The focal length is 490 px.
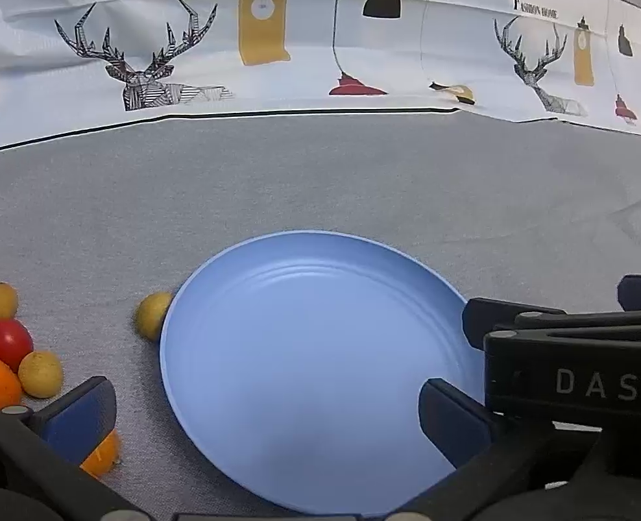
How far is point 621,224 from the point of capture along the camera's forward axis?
482 millimetres

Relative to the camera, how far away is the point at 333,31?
1.940 feet

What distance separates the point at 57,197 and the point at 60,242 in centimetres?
5.4

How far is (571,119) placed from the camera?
2.294 ft

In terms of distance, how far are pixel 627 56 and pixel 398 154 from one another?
757mm

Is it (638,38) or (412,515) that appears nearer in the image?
(412,515)

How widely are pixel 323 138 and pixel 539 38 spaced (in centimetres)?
51.8

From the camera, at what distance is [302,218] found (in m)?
0.39

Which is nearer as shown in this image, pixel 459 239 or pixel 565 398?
pixel 565 398

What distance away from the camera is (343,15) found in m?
0.58

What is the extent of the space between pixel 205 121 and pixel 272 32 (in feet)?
0.63

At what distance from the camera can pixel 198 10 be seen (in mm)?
508

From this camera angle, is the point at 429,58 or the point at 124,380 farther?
the point at 429,58

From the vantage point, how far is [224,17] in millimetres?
526

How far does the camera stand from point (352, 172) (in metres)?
0.44

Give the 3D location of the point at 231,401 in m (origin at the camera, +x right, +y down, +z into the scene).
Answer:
(-0.048, 0.078, 0.253)

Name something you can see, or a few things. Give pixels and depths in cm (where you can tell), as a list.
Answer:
- round blue plate (316, 371): 28.3 cm
- orange (102, 459)
- grey cloth (283, 183): 41.2 cm

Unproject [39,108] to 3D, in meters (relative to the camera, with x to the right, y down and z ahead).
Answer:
(-0.294, -0.165, 0.432)
